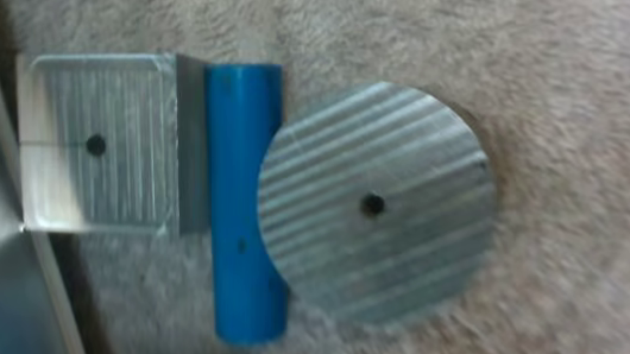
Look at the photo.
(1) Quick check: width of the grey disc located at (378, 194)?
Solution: 1.9 in.
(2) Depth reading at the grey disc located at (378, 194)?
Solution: 5.7 in.
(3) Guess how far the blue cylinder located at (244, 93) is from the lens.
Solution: 6.3 in.
